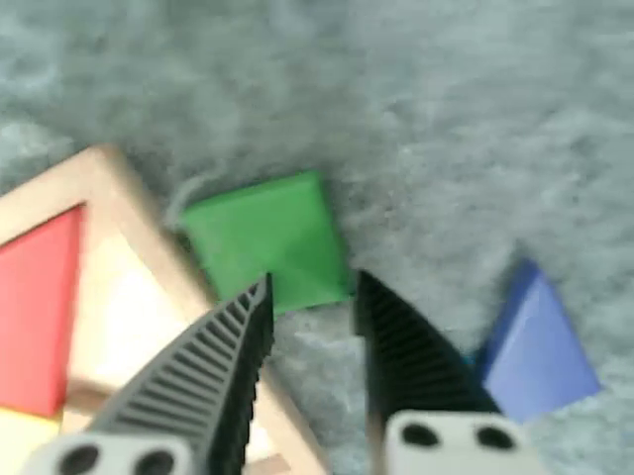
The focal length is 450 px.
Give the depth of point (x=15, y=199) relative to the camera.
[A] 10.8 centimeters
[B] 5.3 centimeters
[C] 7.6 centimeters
A
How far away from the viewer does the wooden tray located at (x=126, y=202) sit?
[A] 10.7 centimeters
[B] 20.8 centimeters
A
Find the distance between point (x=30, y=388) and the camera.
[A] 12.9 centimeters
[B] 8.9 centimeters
A
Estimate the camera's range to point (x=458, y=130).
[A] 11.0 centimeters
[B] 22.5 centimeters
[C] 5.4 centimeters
A
